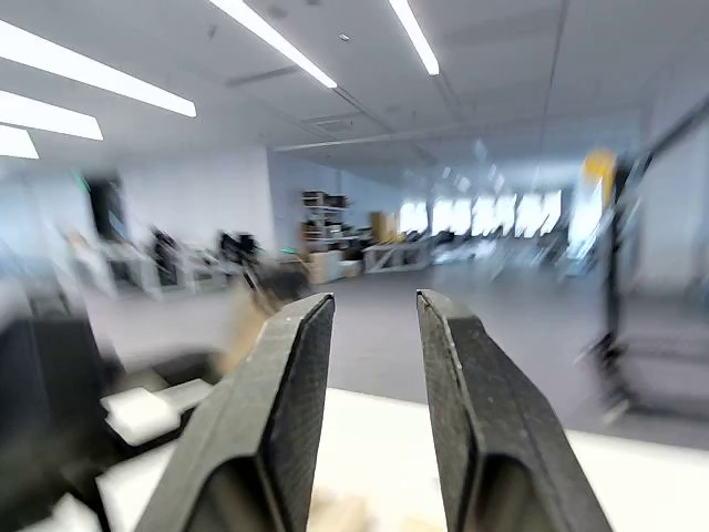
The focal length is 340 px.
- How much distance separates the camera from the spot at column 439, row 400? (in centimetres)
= 7.1
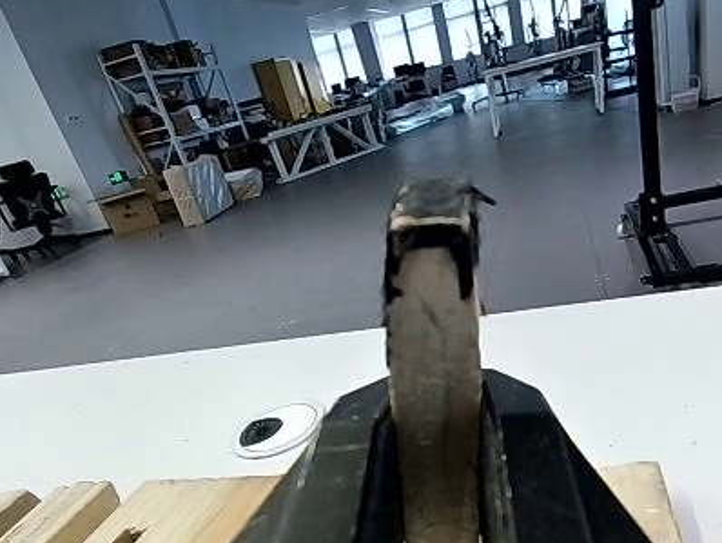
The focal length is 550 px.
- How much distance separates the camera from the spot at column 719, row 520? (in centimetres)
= 18.4
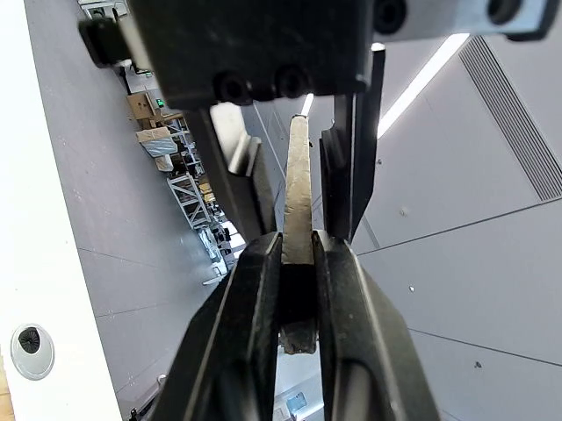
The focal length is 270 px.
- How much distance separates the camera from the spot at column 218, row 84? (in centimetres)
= 6.8
